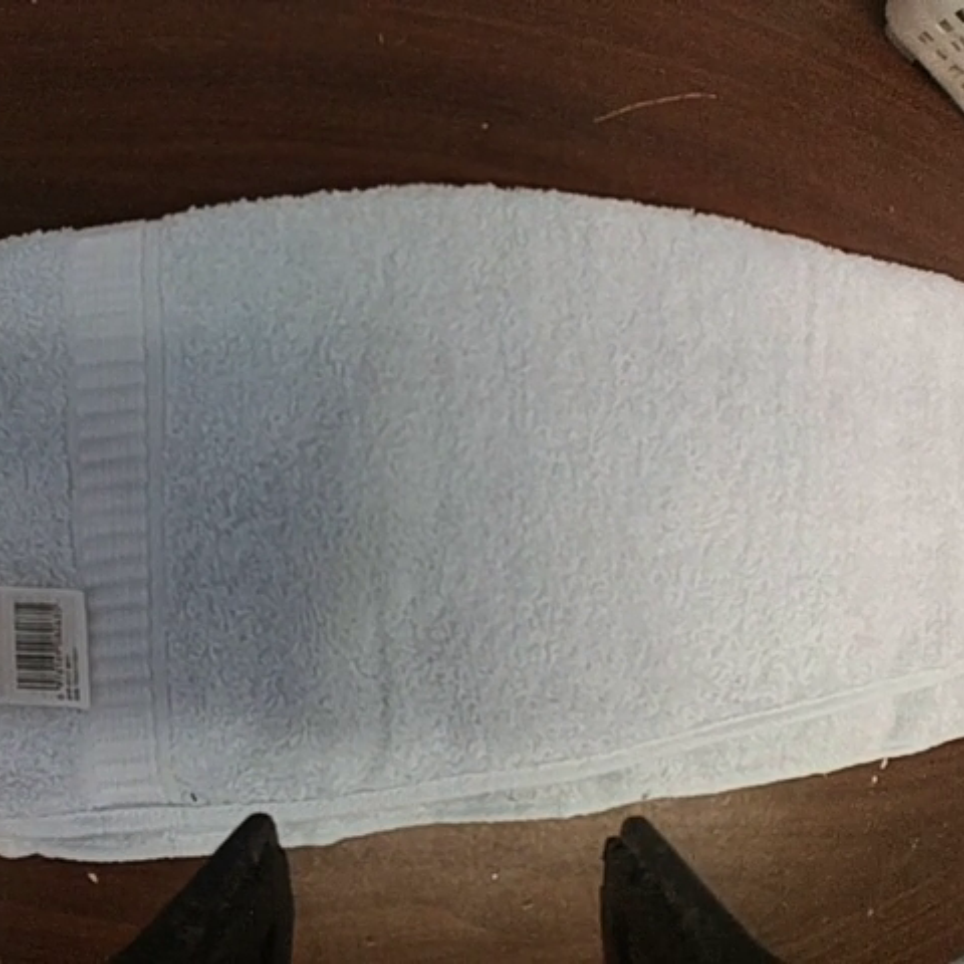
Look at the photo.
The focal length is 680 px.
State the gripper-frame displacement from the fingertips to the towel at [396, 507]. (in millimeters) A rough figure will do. left: 12 mm; up: 17 mm; forward: 87 mm
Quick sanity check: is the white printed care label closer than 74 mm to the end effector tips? nope
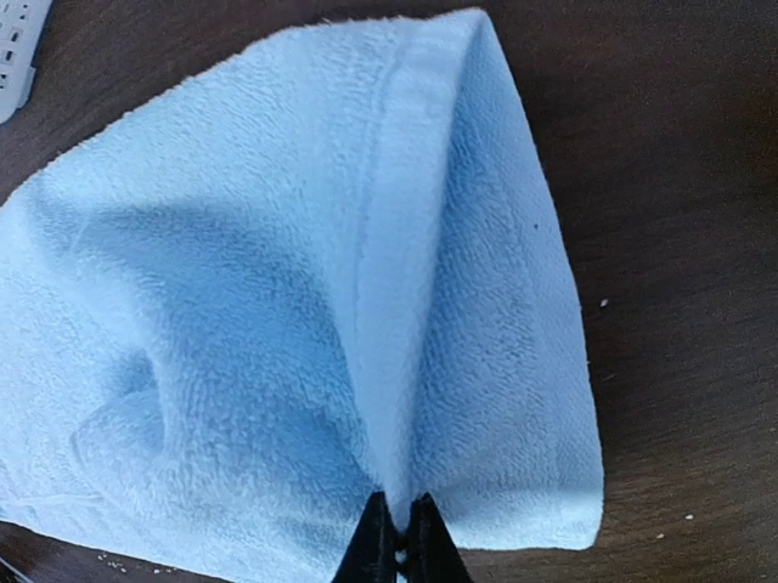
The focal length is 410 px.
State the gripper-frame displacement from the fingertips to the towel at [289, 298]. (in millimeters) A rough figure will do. left: 28 mm; up: 44 mm; forward: 29 mm
